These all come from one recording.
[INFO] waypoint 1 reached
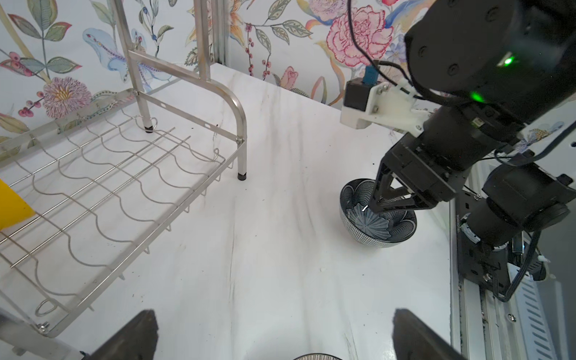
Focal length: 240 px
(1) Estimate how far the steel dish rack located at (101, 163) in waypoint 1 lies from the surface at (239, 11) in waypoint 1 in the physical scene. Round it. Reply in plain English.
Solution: Approximately 58 centimetres.
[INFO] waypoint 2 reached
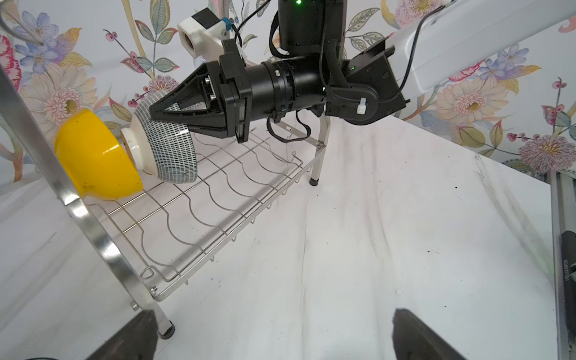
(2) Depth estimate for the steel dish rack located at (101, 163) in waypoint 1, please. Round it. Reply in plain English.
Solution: Close to 41 centimetres.
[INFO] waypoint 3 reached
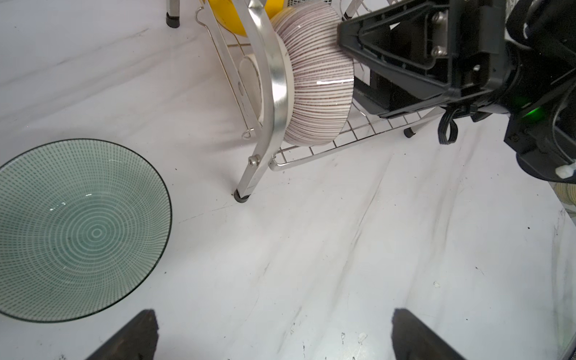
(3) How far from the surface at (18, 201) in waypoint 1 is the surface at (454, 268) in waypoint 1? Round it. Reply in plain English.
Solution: roughly 58 centimetres
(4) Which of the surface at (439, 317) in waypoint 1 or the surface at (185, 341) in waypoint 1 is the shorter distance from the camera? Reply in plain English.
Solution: The surface at (185, 341) in waypoint 1 is closest.
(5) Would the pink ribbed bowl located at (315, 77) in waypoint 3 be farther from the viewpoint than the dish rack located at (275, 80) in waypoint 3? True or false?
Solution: True
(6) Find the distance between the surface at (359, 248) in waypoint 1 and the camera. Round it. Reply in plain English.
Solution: I'd estimate 39 centimetres.
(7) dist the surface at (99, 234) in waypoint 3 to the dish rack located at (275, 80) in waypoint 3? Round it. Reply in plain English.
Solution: About 18 centimetres apart.
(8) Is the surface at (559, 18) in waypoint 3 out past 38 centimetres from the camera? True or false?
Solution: False
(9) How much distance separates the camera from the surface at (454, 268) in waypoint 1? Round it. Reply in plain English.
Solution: Maybe 40 centimetres.
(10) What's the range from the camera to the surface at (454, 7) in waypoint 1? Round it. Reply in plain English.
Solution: Approximately 15 centimetres.
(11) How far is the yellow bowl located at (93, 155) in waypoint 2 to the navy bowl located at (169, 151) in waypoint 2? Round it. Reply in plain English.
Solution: Straight line: 8 centimetres.
